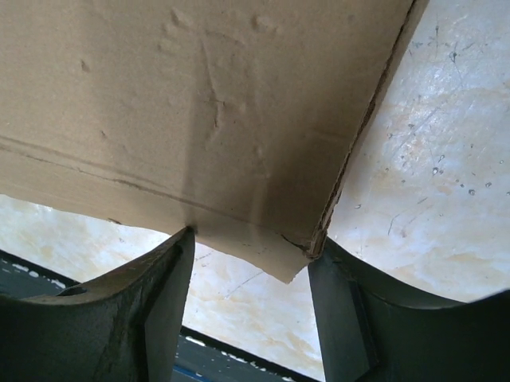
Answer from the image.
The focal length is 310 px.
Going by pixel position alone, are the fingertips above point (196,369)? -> yes
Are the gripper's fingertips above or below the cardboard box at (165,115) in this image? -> below
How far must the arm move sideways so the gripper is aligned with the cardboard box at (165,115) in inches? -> left: 1.1 inches
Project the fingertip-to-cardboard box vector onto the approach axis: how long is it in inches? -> approximately 0.4 inches
